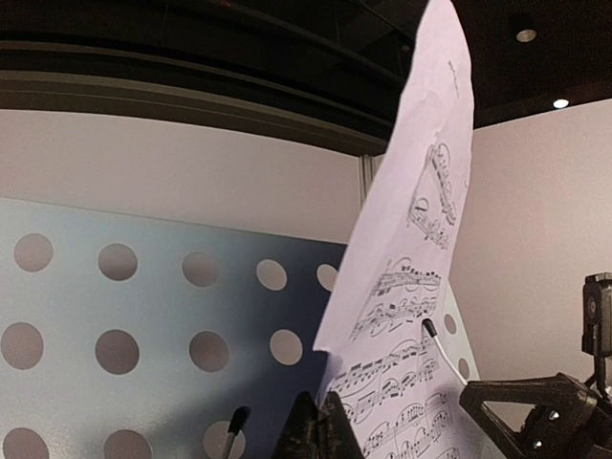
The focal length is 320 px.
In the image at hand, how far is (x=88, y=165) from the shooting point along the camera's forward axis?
0.433 metres

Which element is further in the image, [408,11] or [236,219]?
[408,11]

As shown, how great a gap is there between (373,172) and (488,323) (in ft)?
1.493

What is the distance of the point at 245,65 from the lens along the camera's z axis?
6.864 ft

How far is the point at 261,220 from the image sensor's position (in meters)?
0.646

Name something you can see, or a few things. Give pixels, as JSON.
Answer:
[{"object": "page", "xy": [421, 219]}]

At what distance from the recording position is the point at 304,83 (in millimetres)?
2477

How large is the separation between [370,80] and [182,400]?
10.217ft

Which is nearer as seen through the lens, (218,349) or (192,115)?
(218,349)

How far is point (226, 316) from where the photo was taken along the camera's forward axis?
15.5 centimetres

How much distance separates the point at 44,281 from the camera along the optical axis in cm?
10.9

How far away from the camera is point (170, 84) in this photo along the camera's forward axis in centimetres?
201.3

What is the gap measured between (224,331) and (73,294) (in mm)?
76

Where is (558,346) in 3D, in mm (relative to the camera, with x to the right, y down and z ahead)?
(448, 196, 451)

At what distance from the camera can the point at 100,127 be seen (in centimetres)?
44.3

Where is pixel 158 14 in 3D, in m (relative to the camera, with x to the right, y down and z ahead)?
(-1.038, -1.493, 1.609)

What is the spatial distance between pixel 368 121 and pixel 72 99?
8.798 ft

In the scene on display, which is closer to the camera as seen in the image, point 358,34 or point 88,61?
point 88,61
